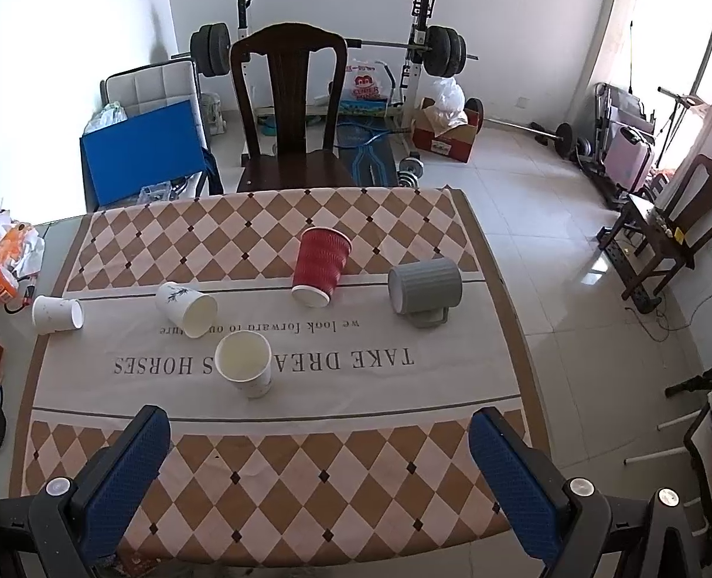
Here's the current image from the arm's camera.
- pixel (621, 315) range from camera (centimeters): 164.5
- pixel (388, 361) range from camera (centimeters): 56.6
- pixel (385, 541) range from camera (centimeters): 40.3
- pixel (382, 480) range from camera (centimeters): 45.6
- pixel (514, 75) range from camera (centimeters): 227.9
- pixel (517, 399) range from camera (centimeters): 54.3
